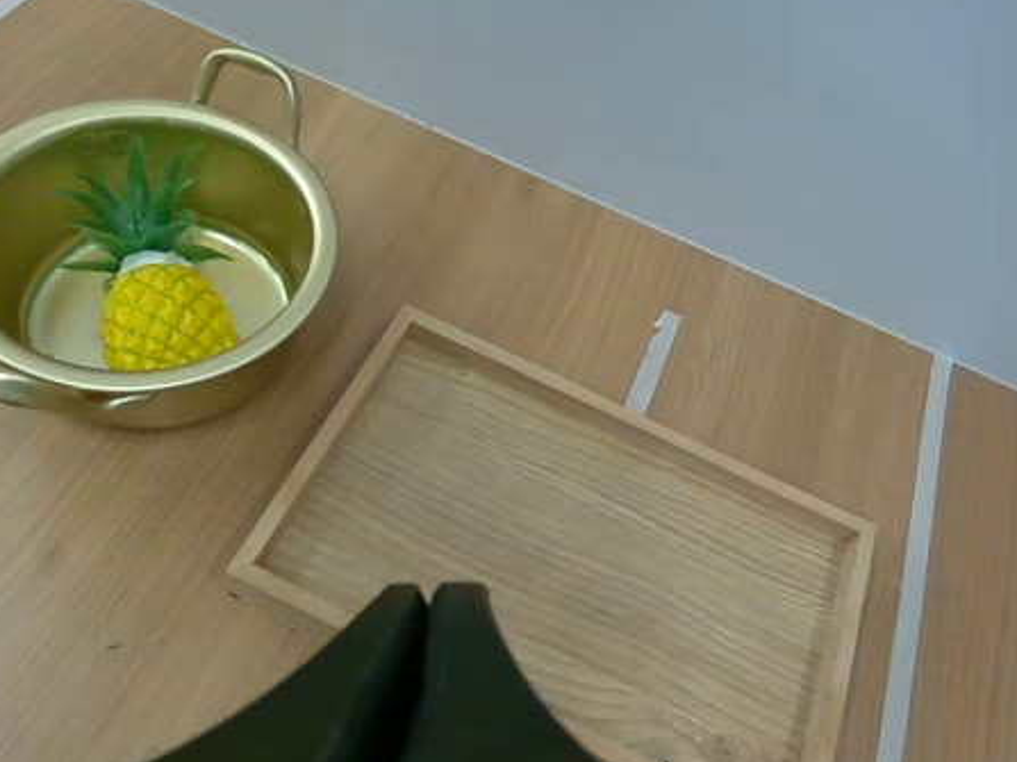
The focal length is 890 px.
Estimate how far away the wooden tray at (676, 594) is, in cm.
39.2
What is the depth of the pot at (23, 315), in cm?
41.5
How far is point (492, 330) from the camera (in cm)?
47.7
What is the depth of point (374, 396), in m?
0.43
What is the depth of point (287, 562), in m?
0.38
